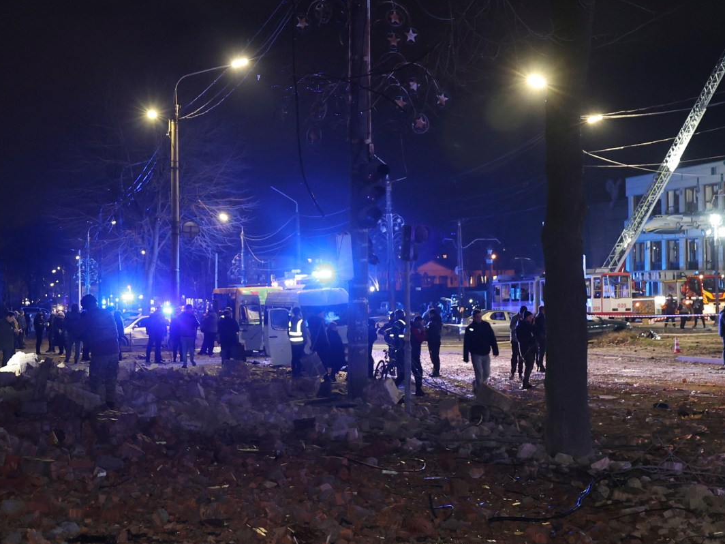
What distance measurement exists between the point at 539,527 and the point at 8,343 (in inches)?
741

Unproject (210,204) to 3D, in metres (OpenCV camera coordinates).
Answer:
(-7.85, -3.44, 49.85)

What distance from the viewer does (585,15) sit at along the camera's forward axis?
9933mm

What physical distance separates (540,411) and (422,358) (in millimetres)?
14659

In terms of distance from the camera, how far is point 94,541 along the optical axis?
709 cm

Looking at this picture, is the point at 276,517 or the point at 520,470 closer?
the point at 276,517

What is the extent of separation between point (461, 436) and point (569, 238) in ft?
10.00

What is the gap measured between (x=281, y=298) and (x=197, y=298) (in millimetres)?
4631

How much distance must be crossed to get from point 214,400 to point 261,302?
29575mm

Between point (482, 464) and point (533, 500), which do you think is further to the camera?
point (482, 464)

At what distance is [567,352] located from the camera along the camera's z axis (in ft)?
33.4

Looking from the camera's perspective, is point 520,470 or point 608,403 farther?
point 608,403

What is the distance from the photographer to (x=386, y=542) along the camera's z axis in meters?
6.98

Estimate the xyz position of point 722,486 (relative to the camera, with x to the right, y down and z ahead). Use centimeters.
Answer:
(321, 192, 892)

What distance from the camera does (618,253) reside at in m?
71.6

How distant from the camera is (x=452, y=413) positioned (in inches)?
559

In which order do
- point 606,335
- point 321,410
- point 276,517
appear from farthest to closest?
point 606,335
point 321,410
point 276,517

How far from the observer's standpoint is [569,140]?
10061 mm

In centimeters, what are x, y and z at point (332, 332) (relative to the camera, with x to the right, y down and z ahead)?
(-58, 114, 1834)

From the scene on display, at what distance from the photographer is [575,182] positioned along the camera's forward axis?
33.2 ft

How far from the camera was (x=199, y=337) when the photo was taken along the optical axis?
32.9 meters

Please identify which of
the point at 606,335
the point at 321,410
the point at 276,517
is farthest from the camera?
the point at 606,335

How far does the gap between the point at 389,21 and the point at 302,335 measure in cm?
701
